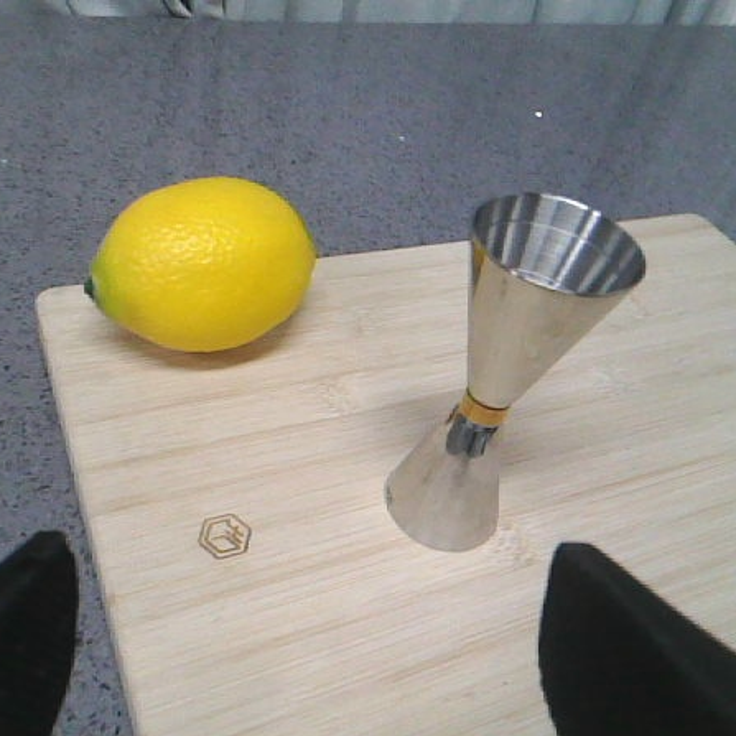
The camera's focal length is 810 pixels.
Measured from the fingertips, the jigger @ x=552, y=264 is 144 mm away.
The left/right displacement of the lemon relative to the tool tip is 37 mm left.
Seen from the wrist camera, the lemon sits off the gripper axis vertically, at 4 mm up.
Looking down the gripper's axis, the fingertips are behind the lemon by 185 mm.
